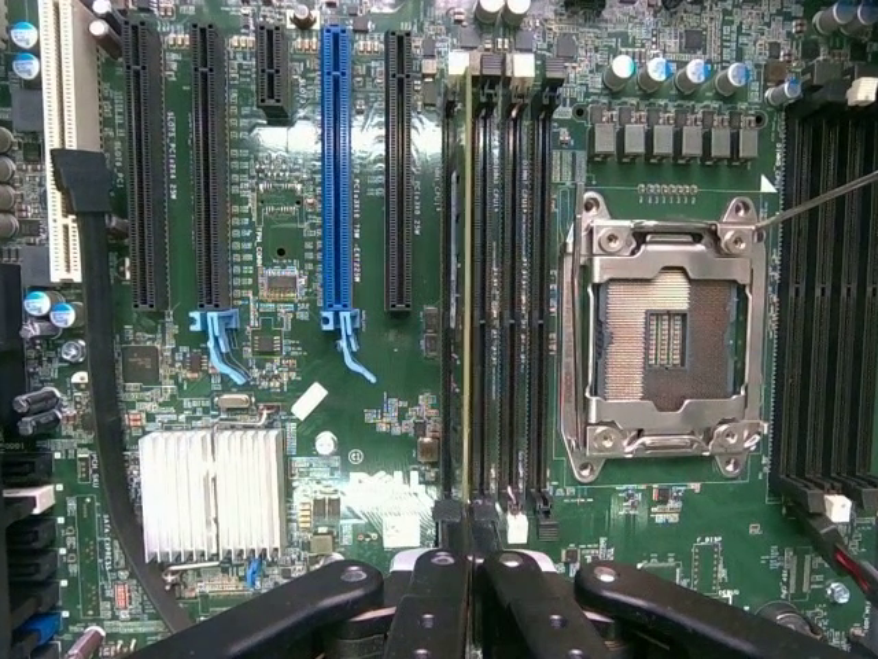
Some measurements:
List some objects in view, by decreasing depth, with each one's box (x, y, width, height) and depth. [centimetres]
cylindrical capacitor: [766, 80, 37, 27], 18.8 cm
cylindrical capacitor: [715, 63, 34, 33], 18.3 cm
cylindrical capacitor: [674, 59, 35, 36], 18.2 cm
cylindrical capacitor: [637, 58, 34, 35], 18.1 cm
cylindrical capacitor: [602, 55, 33, 37], 18.0 cm
blue PCIe slot: [320, 25, 56, 357], 17.6 cm
black PCIe slot: [385, 30, 28, 283], 17.4 cm
cylindrical capacitor: [18, 409, 44, 28], 17.3 cm
black RAM slot: [257, 23, 34, 101], 17.3 cm
cylindrical capacitor: [12, 387, 48, 28], 17.0 cm
cylindrical capacitor: [49, 302, 35, 28], 16.9 cm
cylindrical capacitor: [23, 290, 41, 27], 16.9 cm
black PCIe slot: [189, 23, 40, 286], 16.7 cm
black PCIe slot: [122, 15, 47, 297], 16.5 cm
cylindrical capacitor: [89, 19, 33, 40], 16.1 cm
white PCI slot: [38, 0, 64, 283], 15.9 cm
black flat cable: [51, 150, 141, 483], 15.6 cm

